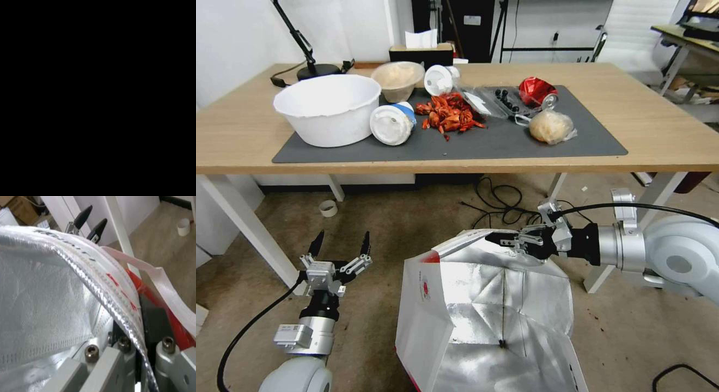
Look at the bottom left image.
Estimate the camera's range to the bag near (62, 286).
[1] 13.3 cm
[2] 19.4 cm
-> 2
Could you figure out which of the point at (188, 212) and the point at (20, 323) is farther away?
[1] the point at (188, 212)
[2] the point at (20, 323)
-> 1
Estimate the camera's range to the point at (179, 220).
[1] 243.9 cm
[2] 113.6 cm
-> 2
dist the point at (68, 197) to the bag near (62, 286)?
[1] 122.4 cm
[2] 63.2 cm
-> 1
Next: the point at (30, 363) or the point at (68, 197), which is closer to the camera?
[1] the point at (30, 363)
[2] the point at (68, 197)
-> 1
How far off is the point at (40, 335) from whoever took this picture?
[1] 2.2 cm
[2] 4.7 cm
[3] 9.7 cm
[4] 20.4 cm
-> 4
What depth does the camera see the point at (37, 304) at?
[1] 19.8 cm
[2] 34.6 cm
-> 1
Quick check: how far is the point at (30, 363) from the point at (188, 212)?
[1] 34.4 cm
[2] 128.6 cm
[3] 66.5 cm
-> 2
